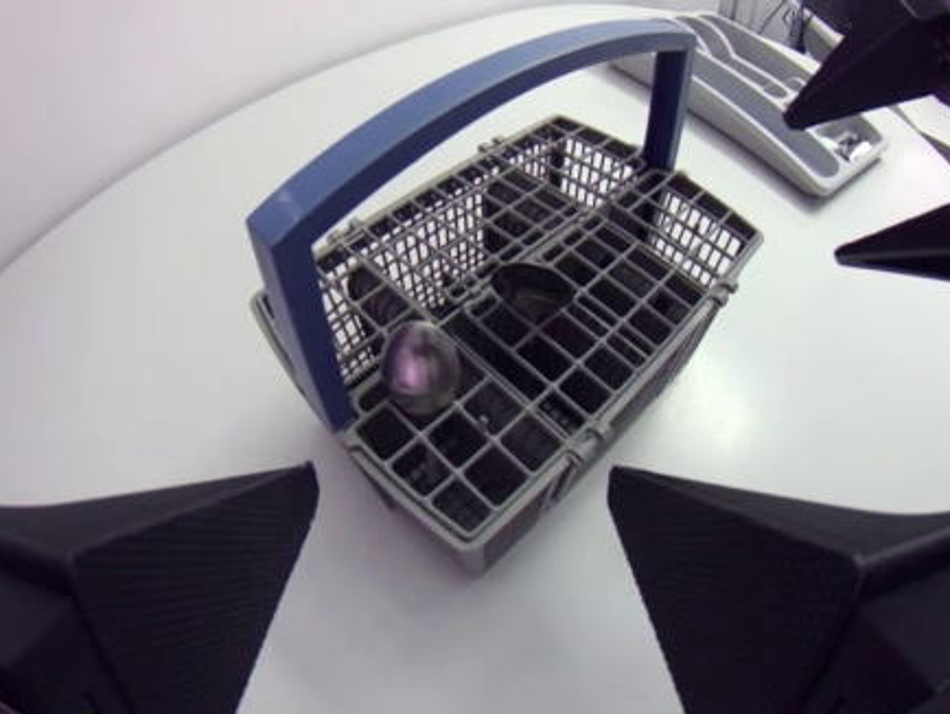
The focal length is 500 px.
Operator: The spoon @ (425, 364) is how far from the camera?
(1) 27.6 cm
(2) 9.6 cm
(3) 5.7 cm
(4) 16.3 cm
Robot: 4
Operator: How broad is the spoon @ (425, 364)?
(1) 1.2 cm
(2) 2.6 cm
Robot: 2
